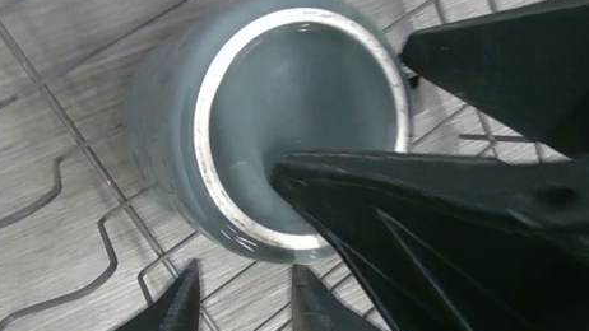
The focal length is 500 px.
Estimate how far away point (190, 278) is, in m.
0.13
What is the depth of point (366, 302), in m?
0.30
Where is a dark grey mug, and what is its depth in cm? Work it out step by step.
Pixel: (287, 73)
Opposite edges: (187, 220), (348, 6)
Span in pixels = √((348 - 187)² + (220 - 6)²) = 268 px
Real span ≈ 7.9 cm
Depth = focal length × real span / span in pixels = 500 × 7.9 / 268 = 14.7 cm
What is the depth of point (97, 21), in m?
0.22
